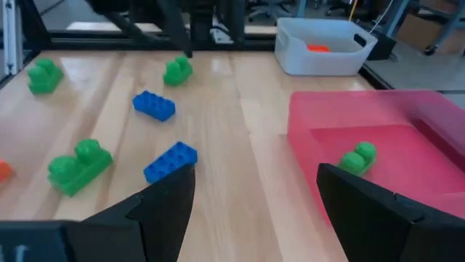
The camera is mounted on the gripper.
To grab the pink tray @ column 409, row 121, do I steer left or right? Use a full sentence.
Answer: Compared with the jaws, the pink tray @ column 409, row 121 is off to the right.
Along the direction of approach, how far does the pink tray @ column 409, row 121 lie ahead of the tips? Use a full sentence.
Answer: Ignoring sideways offset, the pink tray @ column 409, row 121 is ahead of the fingertips along the gripper's pointing direction by 278 millimetres.
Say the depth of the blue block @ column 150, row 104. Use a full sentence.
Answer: The range from the camera to the blue block @ column 150, row 104 is 363 millimetres.
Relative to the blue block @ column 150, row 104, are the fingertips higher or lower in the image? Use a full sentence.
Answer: The fingertips are lower in the image.
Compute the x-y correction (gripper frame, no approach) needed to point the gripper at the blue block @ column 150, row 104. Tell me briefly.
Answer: You'd move 138 millimetres to the left and 31 millimetres down.
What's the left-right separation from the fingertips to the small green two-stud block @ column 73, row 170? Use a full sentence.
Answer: The lateral shift required before the jaws line up with the small green two-stud block @ column 73, row 170 is 184 millimetres to the left.
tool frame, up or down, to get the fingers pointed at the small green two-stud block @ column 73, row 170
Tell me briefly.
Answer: Go down.
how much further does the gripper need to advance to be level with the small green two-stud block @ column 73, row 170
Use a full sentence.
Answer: Ignoring sideways offset, the small green two-stud block @ column 73, row 170 is ahead of the fingertips along the gripper's pointing direction by 128 millimetres.
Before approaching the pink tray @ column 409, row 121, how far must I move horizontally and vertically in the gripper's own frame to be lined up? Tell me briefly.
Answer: Shift 284 millimetres to the right and 64 millimetres down.
